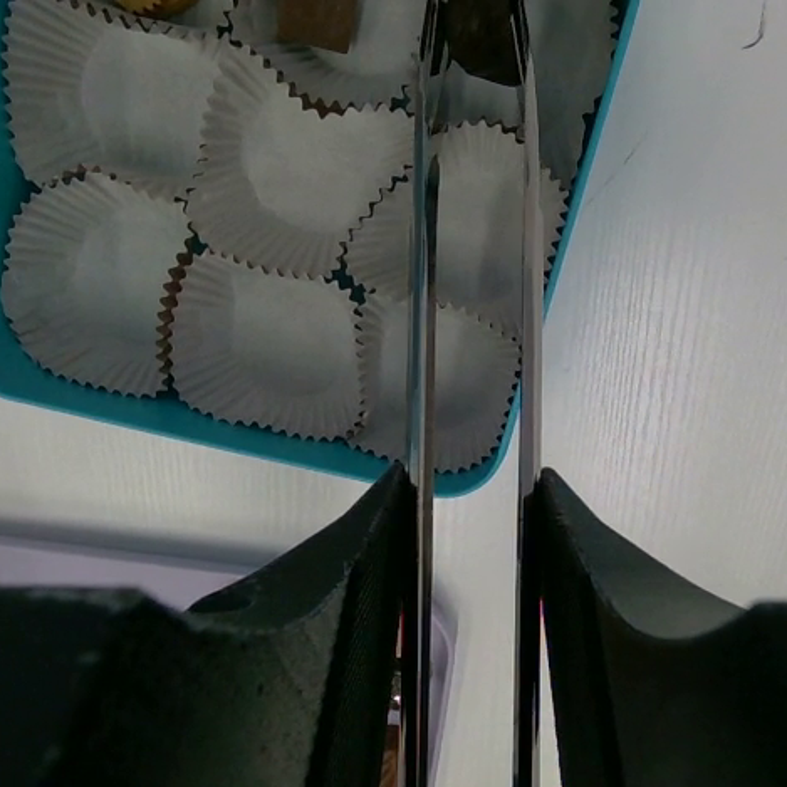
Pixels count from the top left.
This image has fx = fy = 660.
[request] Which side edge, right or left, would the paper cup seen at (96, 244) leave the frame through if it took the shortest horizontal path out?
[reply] left
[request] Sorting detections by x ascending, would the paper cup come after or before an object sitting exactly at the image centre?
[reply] before
